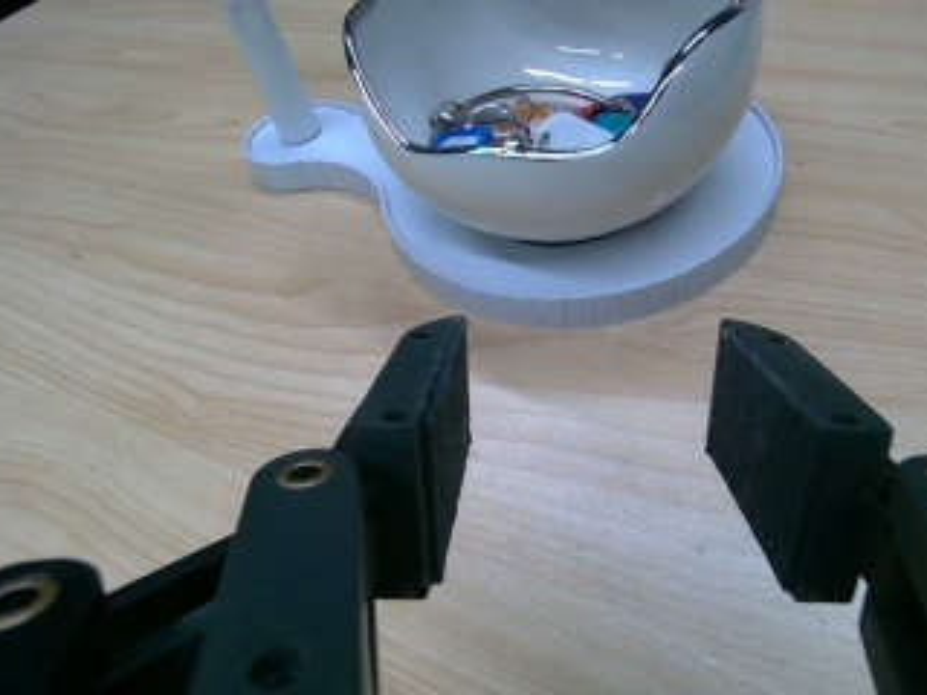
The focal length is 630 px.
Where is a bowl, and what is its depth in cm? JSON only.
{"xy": [479, 65], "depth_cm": 25.9}
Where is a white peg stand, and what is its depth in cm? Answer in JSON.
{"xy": [612, 279], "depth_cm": 22.0}
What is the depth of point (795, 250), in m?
0.236
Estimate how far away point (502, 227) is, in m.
0.206
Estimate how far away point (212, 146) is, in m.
0.346
